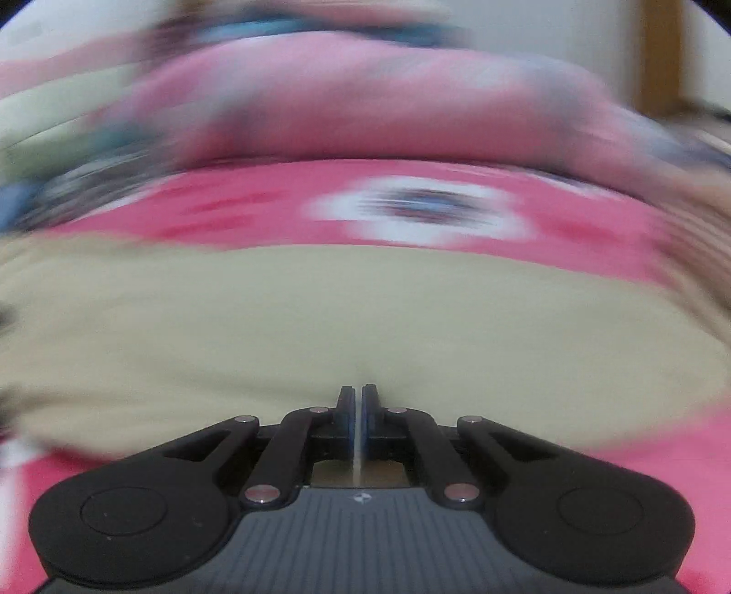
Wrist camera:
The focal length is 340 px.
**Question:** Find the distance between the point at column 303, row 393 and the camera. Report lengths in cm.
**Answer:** Around 15.8cm.

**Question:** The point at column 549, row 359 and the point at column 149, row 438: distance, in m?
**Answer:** Around 0.216m, point to point.

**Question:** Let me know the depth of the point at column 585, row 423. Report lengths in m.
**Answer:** It's 0.143m away.

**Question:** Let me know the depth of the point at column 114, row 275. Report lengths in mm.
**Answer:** I'd estimate 251mm.

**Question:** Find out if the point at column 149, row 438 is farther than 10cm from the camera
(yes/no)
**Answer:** Yes.

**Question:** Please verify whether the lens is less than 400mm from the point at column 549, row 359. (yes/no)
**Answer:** Yes.

